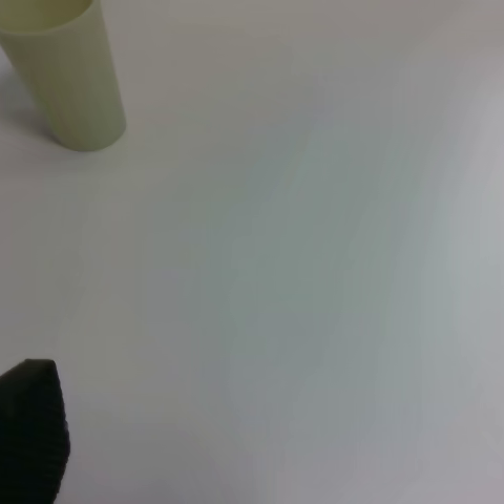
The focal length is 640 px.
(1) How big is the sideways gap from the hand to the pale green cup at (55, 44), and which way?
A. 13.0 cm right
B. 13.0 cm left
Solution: B
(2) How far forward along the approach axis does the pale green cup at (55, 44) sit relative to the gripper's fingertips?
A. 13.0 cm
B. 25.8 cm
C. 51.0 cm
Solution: B
